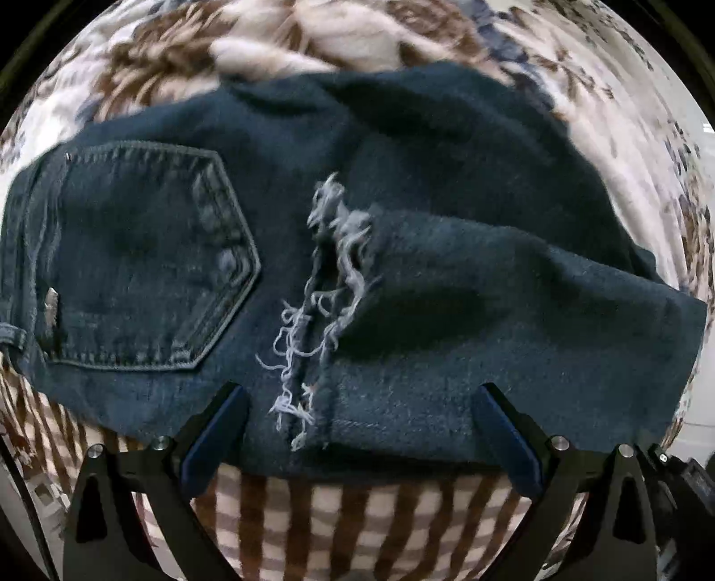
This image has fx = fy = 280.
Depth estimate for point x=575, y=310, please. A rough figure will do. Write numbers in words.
one hundred nine millimetres
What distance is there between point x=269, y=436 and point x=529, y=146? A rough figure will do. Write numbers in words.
two hundred one millimetres
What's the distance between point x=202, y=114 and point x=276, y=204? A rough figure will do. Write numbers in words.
seventy millimetres
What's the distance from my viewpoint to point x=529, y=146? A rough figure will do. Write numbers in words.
one hundred twenty millimetres
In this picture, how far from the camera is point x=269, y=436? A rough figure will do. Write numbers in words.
ninety-five millimetres
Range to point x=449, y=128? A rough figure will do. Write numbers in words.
one hundred seventeen millimetres
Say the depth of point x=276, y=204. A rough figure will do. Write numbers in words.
one hundred nine millimetres
